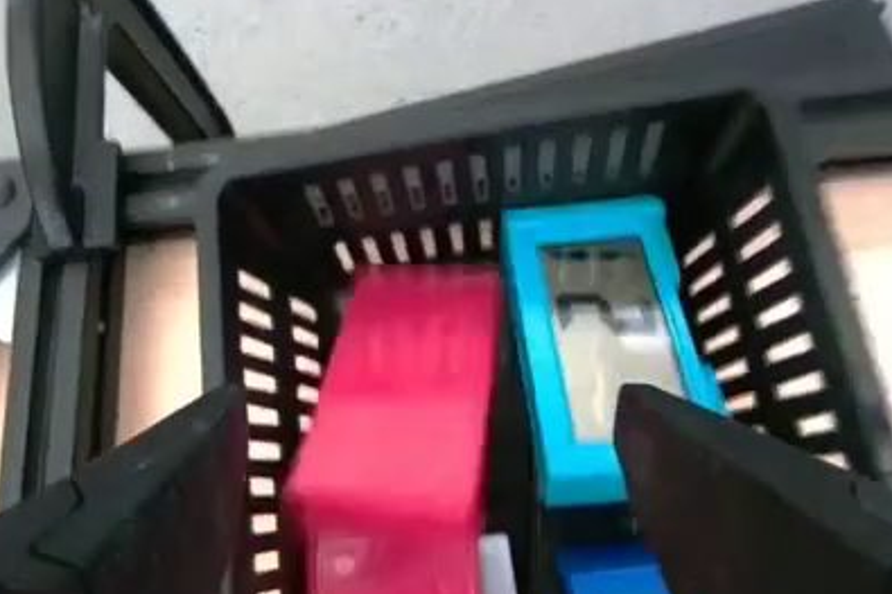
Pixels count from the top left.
How far must the jaws travel forward to reach the level of the spot at (592, 328), in metres?
0.036 meters
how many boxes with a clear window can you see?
there's one box with a clear window.
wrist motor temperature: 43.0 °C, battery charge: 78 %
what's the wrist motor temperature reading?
the wrist motor temperature is 43.0 °c.
Compute the lateral displacement of the red block at (400, 441) from the center of the fingertips. (Unit: metres)
left: 0.003 meters
Looking at the image, how far left or right of the fingertips is the spot at (592, 328), in metres?
right: 0.035 meters
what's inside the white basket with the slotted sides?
the basket is actually black, and it has some colorful boxes in it.
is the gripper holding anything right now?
no, the gripper doesn't seem to be holding anything.
What is the projected distance from the fingertips to the red block at (400, 441) along the approach direction, in metres?
0.020 meters
